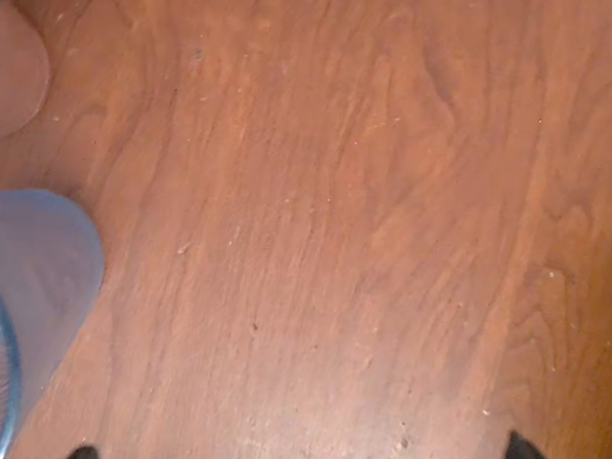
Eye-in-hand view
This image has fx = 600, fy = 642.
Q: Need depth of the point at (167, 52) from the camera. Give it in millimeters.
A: 283 mm
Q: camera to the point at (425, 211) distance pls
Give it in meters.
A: 0.309 m
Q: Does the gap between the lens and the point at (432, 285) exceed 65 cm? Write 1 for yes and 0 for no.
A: 0
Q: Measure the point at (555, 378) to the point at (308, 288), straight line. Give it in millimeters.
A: 139 mm
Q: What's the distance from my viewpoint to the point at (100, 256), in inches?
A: 11.2 in
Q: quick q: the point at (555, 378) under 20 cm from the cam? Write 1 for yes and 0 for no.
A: 0
